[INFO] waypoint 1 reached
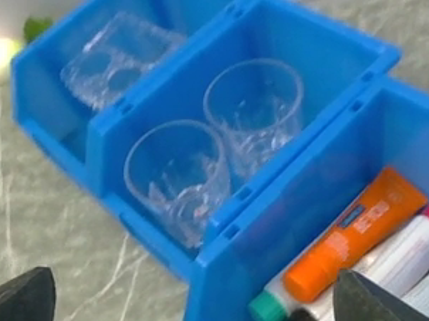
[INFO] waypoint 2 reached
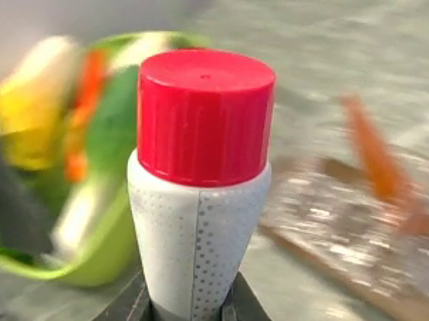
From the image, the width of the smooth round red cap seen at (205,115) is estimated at 2.4 cm.
